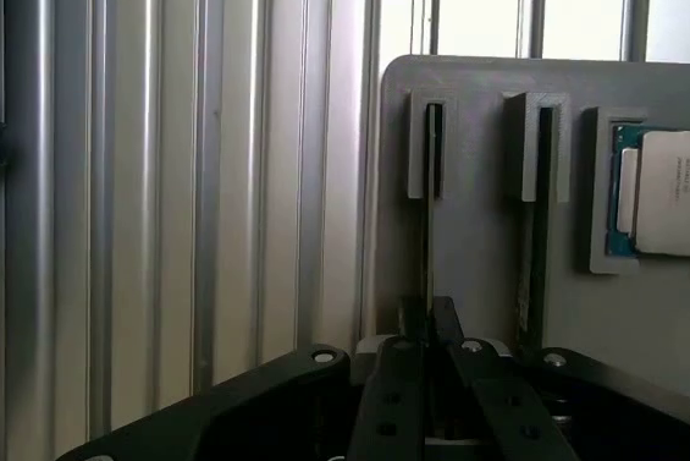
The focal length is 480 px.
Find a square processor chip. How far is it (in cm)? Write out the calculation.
Pixel: (685, 188)
Endpoints: (683, 256), (689, 131)
Span in the image = √((689 − 683)² + (256 − 131)²) = 125 px
Physical span ≈ 4.2 cm
Distance from the camera = focal length × physical span / span in the image = 480 × 4.2 / 125 = 16.1 cm
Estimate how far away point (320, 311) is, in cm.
18.4
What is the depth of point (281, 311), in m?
0.184
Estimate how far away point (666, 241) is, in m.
0.162
